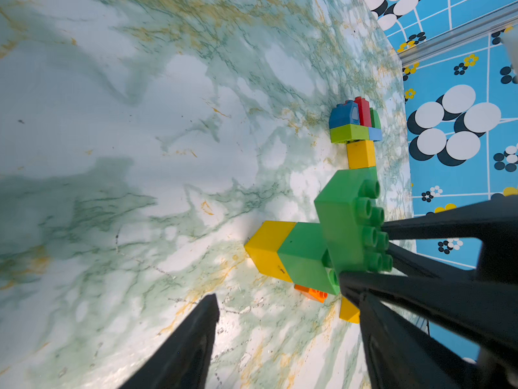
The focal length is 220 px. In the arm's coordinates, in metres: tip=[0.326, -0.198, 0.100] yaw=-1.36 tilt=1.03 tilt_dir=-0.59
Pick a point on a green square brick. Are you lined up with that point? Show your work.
Green square brick: at (303, 253)
Going straight down, the gripper lands at: (189, 276)
Gap right in the image ~ 0.046 m
Gap up in the image ~ 0.015 m
Image right, in the arm's axes = (cos(yaw), sin(yaw)) = (cos(-1.36), sin(-1.36)) = (0.209, -0.978)
Image up, in the arm's axes = (-sin(yaw), cos(yaw)) = (0.978, 0.209)
Move = gap right * image right + gap up * image up = 0.046 * (0.209, -0.978) + 0.015 * (0.978, 0.209) = (0.024, -0.042) m
New position = tip + move = (0.326, -0.198) + (0.024, -0.042) = (0.350, -0.240) m
Distance to move = sqrt(0.024**2 + (-0.042)**2) = 0.048 m
Lined up (within 0.02 m)? 0.048 >= 0.02, so no
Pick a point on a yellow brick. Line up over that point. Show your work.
Yellow brick: at (264, 243)
Going straight down, the gripper lands at: (189, 276)
Gap right in the image ~ 0.048 m
Gap up in the image ~ 0.018 m
Image right, in the arm's axes = (cos(yaw), sin(yaw)) = (cos(-1.36), sin(-1.36)) = (0.209, -0.978)
Image up, in the arm's axes = (-sin(yaw), cos(yaw)) = (0.978, 0.209)
Move = gap right * image right + gap up * image up = 0.048 * (0.209, -0.978) + 0.018 * (0.978, 0.209) = (0.028, -0.043) m
New position = tip + move = (0.326, -0.198) + (0.028, -0.043) = (0.354, -0.241) m
Distance to move = sqrt(0.028**2 + (-0.043)**2) = 0.051 m
Lined up already (within 0.02 m)? 0.051 >= 0.02, so no
